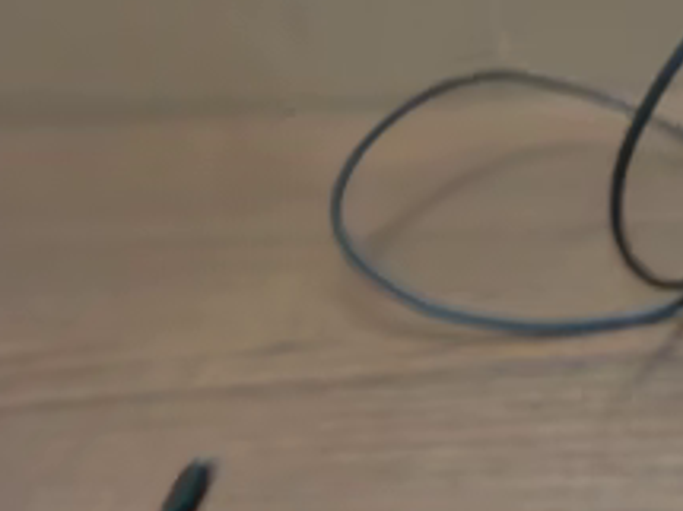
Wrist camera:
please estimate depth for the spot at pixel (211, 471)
39.6 cm.
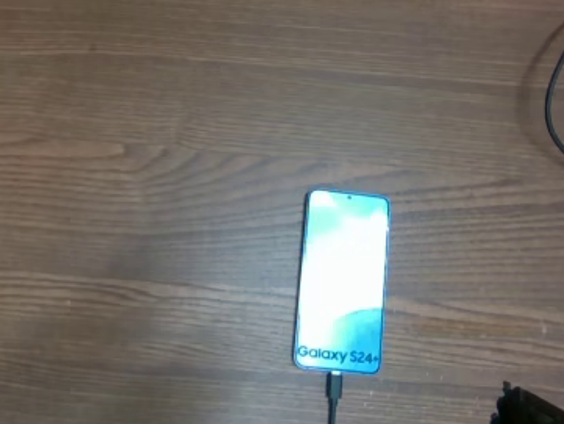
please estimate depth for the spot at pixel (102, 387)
40.7 cm.
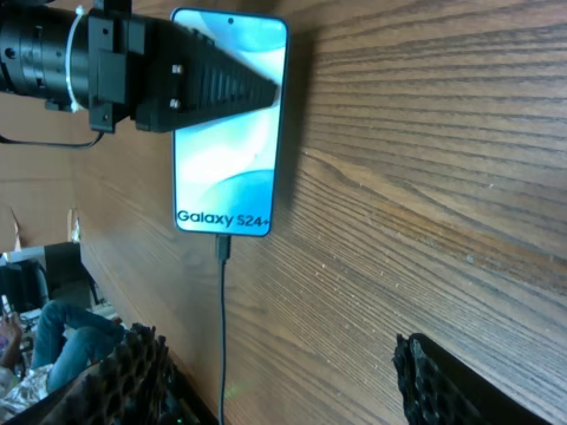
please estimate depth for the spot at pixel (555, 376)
18.7 cm.
